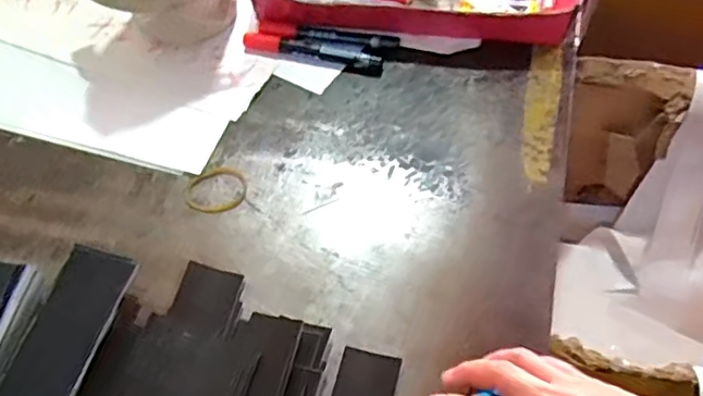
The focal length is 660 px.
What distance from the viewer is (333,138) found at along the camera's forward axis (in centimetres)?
58.3

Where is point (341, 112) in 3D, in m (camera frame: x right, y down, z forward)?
(-0.009, -0.078, 0.596)

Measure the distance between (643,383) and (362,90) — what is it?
436mm

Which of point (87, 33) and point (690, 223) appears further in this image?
point (690, 223)

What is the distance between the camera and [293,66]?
24.43 inches

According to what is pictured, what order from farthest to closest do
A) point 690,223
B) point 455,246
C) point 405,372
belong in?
1. point 690,223
2. point 455,246
3. point 405,372

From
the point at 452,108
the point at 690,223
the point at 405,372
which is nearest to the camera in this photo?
the point at 405,372

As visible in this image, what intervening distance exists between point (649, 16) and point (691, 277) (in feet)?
1.488

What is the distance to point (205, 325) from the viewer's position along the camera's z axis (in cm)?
49.9

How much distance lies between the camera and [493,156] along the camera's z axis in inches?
22.65

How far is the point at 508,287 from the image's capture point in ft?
1.701

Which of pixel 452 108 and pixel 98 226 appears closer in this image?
pixel 98 226

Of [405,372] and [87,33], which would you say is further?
[87,33]

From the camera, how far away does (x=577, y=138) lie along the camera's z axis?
1.047m

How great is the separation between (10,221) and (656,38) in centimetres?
107.9

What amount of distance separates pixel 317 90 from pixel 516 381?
1.059ft

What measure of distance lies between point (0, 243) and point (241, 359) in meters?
0.225

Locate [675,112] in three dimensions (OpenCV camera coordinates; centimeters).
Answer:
(45.8, -12.1, 92.7)

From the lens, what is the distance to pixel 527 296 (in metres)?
0.518

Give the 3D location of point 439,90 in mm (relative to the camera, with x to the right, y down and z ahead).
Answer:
(81, -100, 609)

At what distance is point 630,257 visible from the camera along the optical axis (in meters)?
1.100

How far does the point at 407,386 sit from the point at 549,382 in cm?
10.6

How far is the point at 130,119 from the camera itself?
0.599 metres
